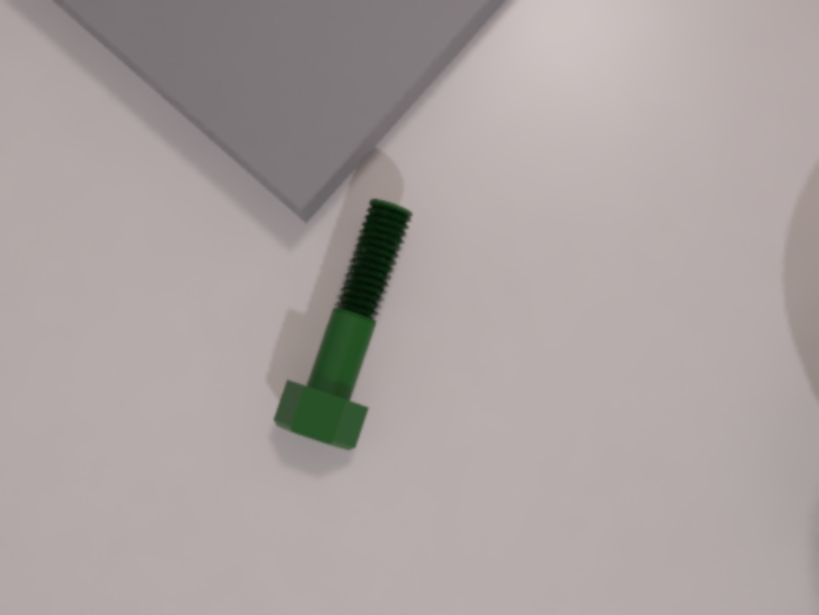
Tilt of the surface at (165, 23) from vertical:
90 degrees
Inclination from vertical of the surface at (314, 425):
88 degrees
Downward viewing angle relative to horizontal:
85 degrees
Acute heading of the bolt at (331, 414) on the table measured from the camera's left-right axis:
71 degrees
